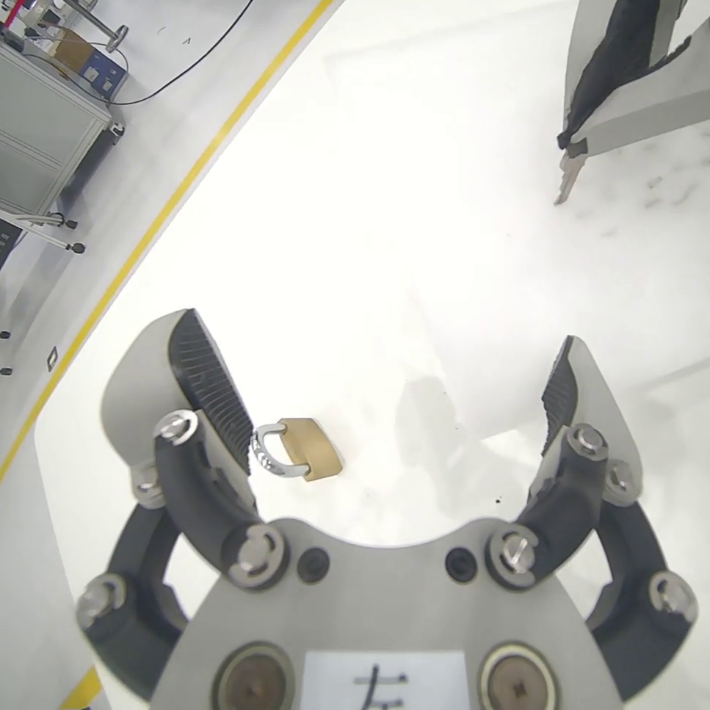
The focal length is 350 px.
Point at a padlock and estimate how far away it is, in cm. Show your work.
Position in the image: (307, 444)
Edge pixels: (294, 418), (324, 477)
Size in the image = √((324 − 294)² + (477 − 418)²) = 66 px
Actual size ≈ 4.3 cm
Distance = focal length × actual size / size in the image = 350 × 4.3 / 66 = 22.8 cm
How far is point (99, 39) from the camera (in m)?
3.299
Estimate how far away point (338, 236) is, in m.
0.290
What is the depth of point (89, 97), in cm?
217.0
